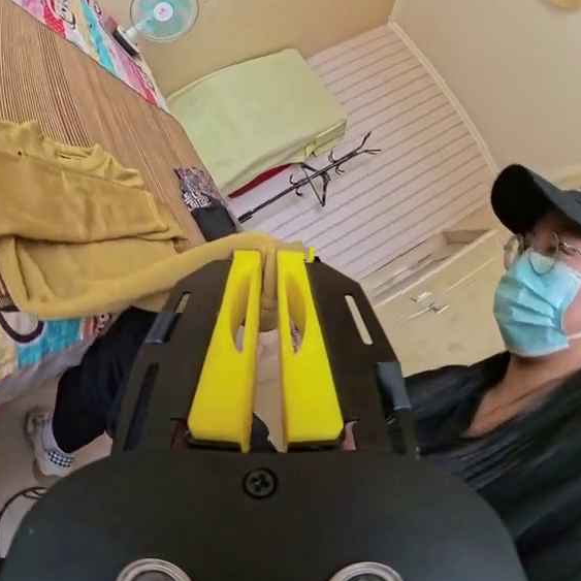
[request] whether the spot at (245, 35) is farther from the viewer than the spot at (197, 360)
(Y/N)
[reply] Y.
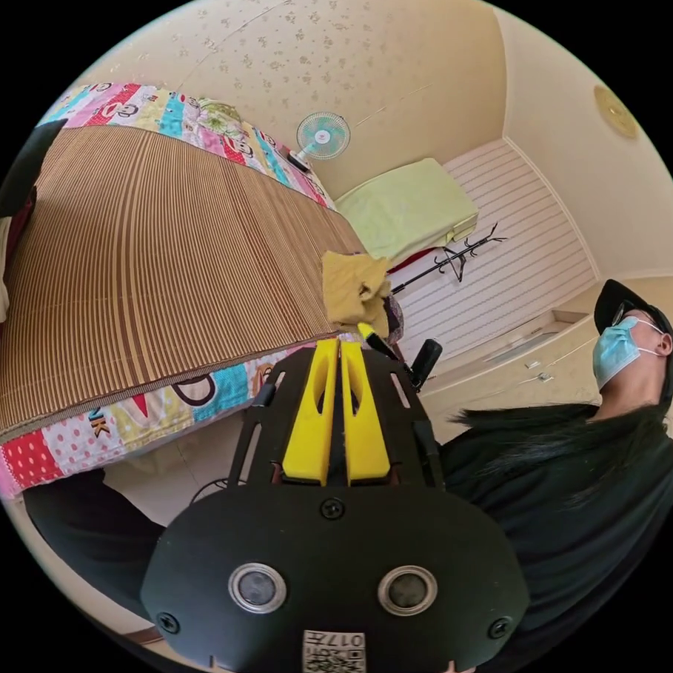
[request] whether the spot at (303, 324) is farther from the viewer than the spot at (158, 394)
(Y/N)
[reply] Y.
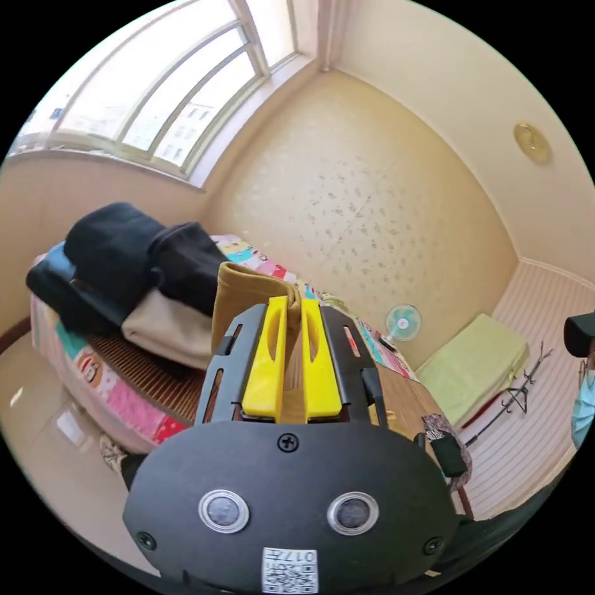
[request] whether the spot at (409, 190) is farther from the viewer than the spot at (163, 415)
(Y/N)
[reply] Y.
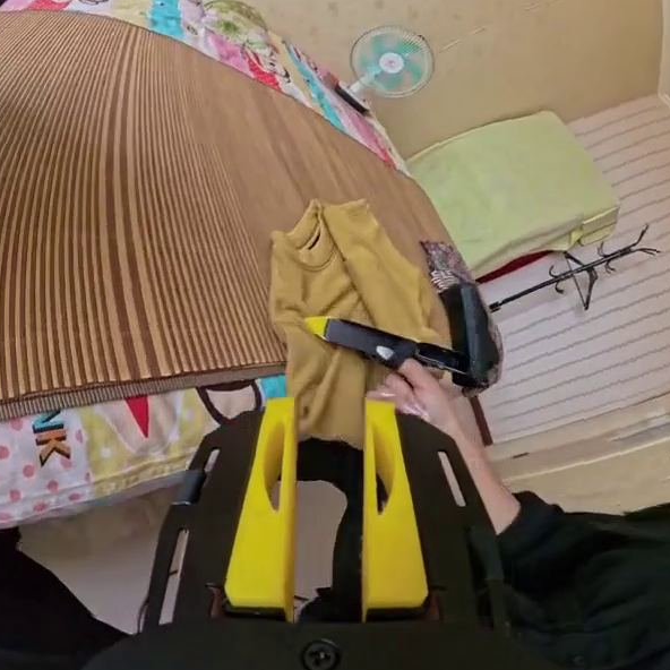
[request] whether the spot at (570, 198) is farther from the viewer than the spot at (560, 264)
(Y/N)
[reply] N.
